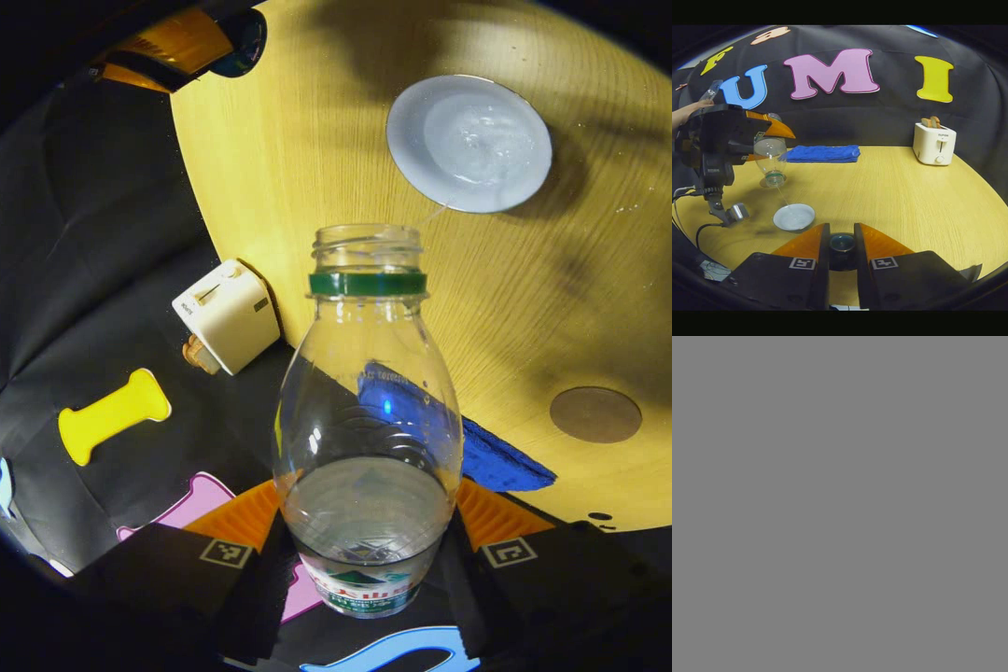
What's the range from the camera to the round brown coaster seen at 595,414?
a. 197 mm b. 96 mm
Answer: a. 197 mm
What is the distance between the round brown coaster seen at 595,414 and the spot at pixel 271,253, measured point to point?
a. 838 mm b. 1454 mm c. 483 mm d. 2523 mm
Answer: c. 483 mm
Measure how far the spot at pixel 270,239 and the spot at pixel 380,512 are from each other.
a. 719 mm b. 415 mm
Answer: b. 415 mm
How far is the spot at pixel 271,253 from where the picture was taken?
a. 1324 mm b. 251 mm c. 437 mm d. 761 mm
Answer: c. 437 mm
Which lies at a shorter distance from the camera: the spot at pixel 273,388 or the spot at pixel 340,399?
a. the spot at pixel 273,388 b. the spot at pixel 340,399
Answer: b. the spot at pixel 340,399
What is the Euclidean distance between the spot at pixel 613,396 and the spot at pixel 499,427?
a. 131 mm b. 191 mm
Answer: b. 191 mm
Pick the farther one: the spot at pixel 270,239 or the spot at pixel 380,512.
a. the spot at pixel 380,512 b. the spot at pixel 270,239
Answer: b. the spot at pixel 270,239
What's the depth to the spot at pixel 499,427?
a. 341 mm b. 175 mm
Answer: a. 341 mm
